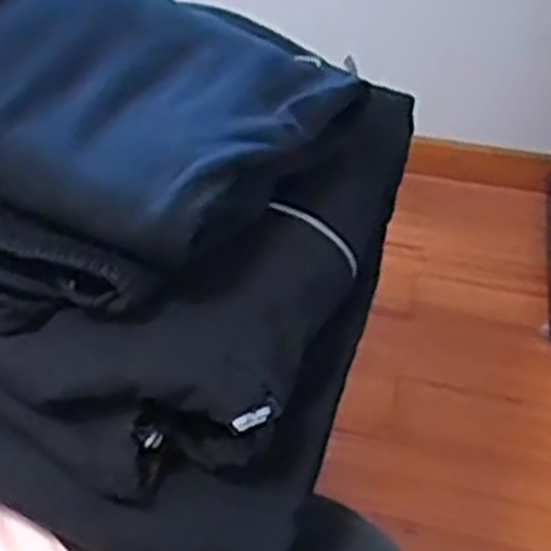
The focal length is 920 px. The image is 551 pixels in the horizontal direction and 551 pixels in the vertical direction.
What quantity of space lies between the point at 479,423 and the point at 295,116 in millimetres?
895

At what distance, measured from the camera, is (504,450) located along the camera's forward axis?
1.390m

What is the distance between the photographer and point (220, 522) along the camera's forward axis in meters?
0.587

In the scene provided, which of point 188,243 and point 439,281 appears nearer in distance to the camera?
point 188,243

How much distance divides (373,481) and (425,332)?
0.318m

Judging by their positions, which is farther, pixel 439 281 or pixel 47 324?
pixel 439 281

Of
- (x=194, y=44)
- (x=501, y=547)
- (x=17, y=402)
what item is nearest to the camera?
(x=17, y=402)

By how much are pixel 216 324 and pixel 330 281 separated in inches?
4.50

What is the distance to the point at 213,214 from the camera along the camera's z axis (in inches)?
23.21

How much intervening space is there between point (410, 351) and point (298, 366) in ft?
2.964

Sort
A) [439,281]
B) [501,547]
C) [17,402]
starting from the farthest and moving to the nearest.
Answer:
1. [439,281]
2. [501,547]
3. [17,402]

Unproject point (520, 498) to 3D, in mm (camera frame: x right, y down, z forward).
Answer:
(333, 303, 1319)

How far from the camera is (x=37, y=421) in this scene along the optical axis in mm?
571

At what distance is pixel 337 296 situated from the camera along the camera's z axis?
671mm

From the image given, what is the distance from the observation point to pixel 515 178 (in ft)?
6.065

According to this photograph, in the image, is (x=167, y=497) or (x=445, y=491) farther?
(x=445, y=491)

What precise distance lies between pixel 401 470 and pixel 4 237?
892 millimetres

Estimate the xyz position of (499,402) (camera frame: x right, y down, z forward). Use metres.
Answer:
(0.340, 0.192, 1.454)

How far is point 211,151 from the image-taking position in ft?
1.924

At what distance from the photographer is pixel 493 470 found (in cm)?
135.7

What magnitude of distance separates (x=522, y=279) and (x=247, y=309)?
116.7cm

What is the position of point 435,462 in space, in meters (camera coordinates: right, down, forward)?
(0.228, 0.266, 1.371)

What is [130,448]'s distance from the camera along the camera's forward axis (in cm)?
56.7
